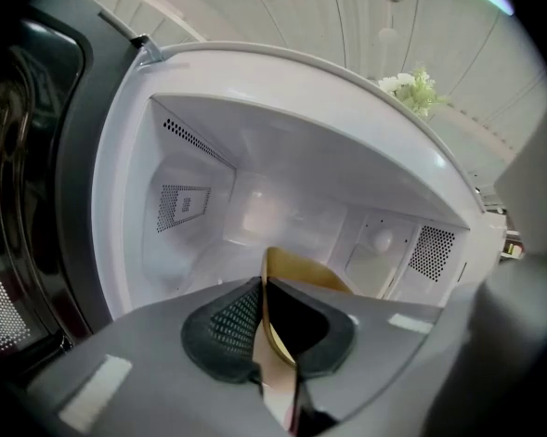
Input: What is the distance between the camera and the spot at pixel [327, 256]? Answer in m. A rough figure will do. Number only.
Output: 0.35
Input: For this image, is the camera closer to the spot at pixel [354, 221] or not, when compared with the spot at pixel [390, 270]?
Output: No
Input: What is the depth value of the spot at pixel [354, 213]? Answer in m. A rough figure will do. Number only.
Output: 0.29
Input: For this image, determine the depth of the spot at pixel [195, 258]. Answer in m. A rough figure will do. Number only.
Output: 0.20
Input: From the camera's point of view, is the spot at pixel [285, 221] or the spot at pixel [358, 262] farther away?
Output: spot at pixel [285, 221]
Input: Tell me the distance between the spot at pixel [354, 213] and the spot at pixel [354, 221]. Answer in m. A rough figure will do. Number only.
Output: 0.02
